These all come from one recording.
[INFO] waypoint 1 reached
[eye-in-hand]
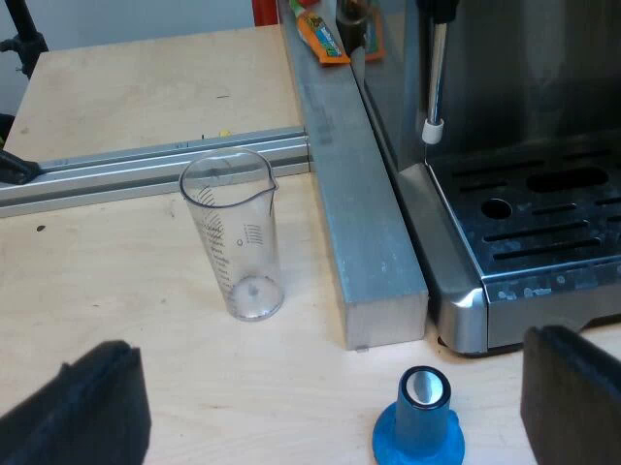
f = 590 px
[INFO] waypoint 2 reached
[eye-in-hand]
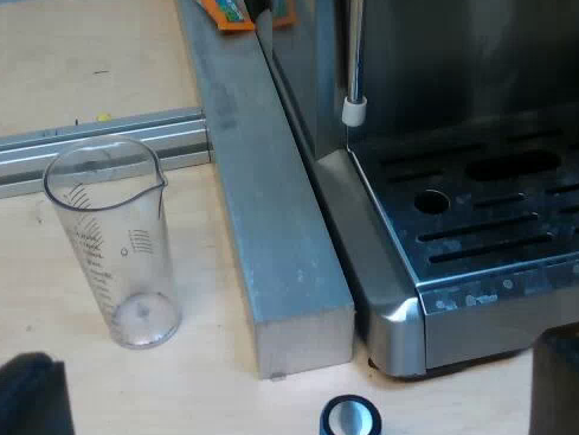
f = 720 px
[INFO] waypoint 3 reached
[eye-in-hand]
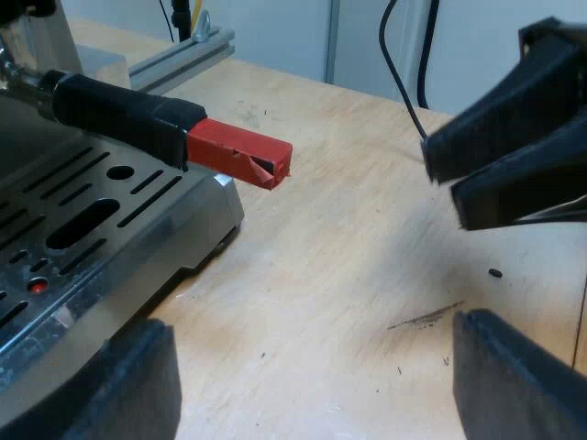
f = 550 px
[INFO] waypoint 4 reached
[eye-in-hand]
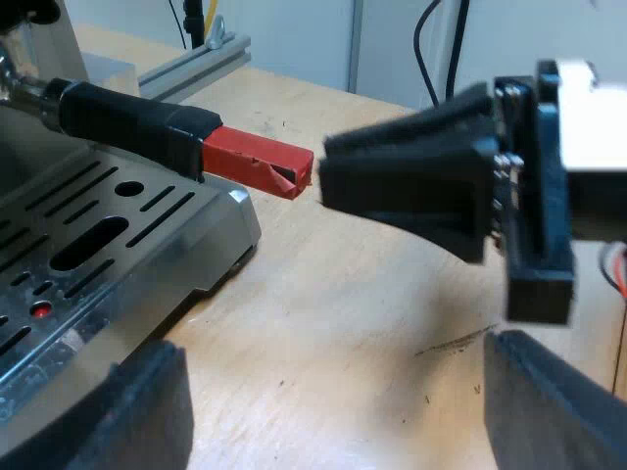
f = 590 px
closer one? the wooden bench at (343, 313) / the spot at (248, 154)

The spot at (248, 154).

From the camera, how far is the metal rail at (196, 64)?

639 mm.

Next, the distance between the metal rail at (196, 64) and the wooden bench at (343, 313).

374 mm.

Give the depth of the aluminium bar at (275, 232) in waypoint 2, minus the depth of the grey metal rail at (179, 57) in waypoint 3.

-251 mm.

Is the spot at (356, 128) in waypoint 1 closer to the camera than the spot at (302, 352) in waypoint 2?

No.

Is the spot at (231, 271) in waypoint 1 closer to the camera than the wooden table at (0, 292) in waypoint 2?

Yes.

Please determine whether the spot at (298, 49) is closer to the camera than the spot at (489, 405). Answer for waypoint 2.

No.

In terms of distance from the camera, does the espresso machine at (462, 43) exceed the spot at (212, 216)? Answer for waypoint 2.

No.

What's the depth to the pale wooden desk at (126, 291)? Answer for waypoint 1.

425 mm.

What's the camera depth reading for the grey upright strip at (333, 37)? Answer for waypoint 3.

1302 mm.

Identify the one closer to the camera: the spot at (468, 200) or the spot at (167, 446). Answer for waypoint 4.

The spot at (167, 446).

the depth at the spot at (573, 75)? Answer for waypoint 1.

390 mm.

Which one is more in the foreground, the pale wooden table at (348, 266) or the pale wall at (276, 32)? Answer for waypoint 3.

The pale wooden table.

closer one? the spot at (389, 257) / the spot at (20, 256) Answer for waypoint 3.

The spot at (20, 256).

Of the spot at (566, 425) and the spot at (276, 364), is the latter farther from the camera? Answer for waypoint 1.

Yes.

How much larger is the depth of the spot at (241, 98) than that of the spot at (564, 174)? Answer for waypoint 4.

445 mm.

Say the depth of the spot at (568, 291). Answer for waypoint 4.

176 mm.

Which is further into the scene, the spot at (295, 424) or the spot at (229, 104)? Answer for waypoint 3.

The spot at (229, 104).

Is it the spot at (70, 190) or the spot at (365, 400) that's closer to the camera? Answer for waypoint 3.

The spot at (365, 400).

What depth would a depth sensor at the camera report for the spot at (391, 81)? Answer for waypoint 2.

403 mm.

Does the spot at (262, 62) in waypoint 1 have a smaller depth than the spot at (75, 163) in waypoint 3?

No.

